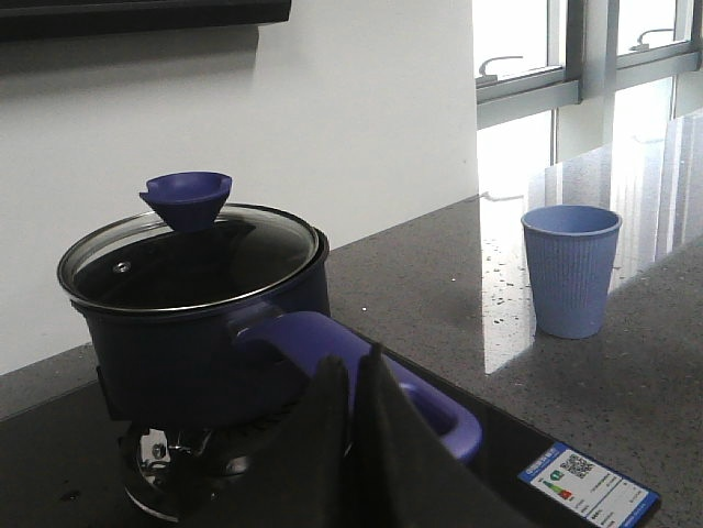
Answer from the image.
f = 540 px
(1) Reading the image from right to left, which do you come to first, the dark range hood or the pale blue ribbed cup?
Solution: the pale blue ribbed cup
(2) Sliding the pale blue ribbed cup toward the lid knob? Push it left or right, as the camera sees it?
Solution: left
(3) Going from the top of the image toward the bottom, which do you get to later: the lid knob or the dark range hood?
Solution: the lid knob
(4) Looking at this photo, which side of the lid knob holds the dark range hood, right or left?
Solution: left
